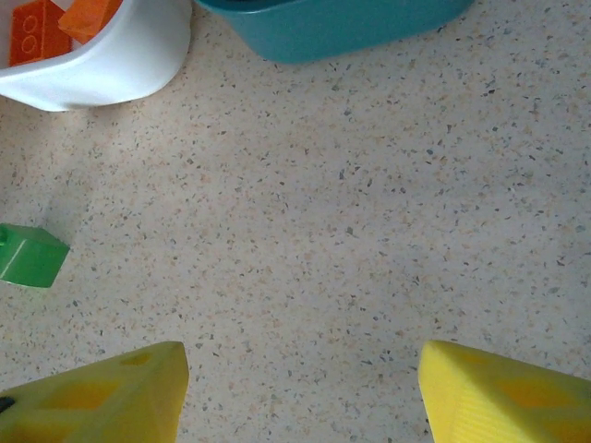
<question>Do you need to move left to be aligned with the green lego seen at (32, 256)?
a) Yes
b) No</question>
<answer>a</answer>
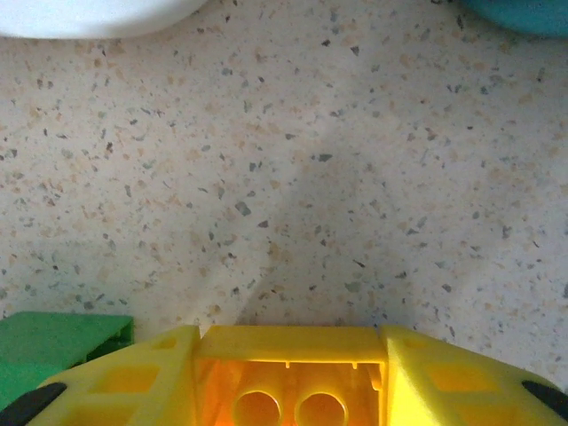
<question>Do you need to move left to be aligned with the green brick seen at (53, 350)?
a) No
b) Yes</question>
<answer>b</answer>
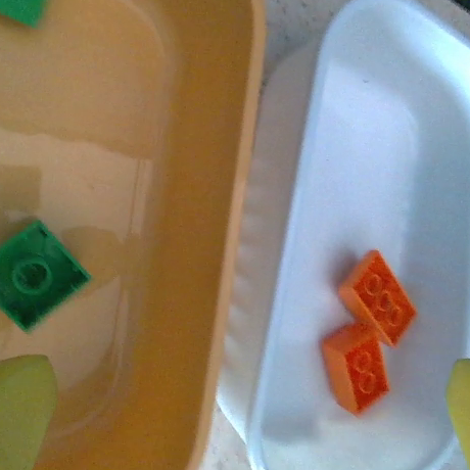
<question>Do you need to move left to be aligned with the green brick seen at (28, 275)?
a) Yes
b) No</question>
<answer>a</answer>
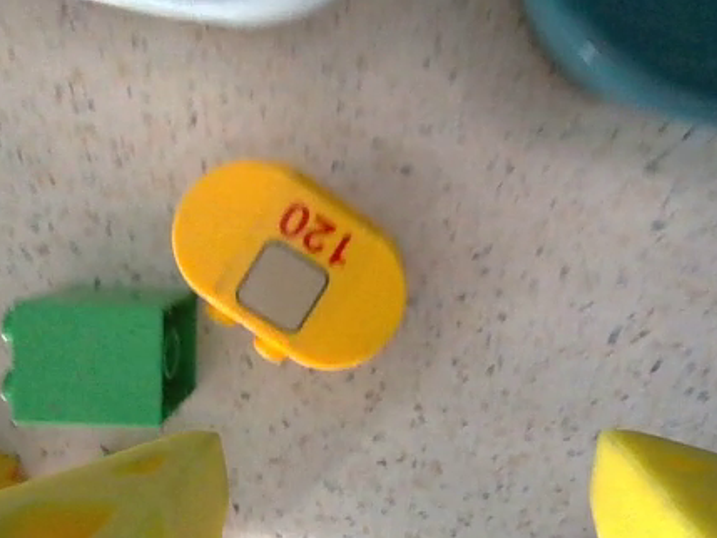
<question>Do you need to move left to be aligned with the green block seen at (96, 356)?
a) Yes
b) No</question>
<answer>a</answer>
